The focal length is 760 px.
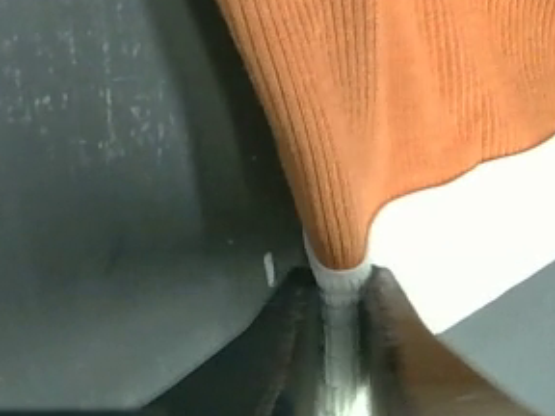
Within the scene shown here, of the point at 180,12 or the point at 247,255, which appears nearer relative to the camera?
the point at 180,12

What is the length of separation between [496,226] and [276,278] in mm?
57

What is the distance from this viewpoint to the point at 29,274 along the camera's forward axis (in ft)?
0.41

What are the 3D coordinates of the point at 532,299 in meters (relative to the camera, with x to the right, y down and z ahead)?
(0.077, 0.027, 0.221)

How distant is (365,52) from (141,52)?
0.04 metres

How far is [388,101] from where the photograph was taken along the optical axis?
0.475ft

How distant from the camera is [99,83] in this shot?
123mm

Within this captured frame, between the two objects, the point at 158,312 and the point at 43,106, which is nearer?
the point at 43,106

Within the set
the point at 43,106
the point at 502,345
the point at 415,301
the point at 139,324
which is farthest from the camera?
the point at 502,345

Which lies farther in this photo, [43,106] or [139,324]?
[139,324]

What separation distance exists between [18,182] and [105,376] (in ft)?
0.13

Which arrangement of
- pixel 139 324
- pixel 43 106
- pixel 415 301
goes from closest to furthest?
pixel 43 106 → pixel 139 324 → pixel 415 301

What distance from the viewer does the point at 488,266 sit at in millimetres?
182

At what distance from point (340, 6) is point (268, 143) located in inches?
1.19

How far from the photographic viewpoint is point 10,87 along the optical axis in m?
0.12

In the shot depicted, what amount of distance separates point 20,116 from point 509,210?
0.12 m

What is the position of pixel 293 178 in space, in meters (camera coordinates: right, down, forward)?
(0.003, -0.005, 0.137)

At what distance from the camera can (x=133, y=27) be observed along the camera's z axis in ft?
0.41

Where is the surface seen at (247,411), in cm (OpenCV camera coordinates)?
(-0.3, 2.1, 8.1)

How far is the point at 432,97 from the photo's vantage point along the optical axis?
0.500 ft

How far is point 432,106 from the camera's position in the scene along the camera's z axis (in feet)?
0.50

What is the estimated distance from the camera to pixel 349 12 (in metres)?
0.13

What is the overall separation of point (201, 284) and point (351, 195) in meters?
0.03
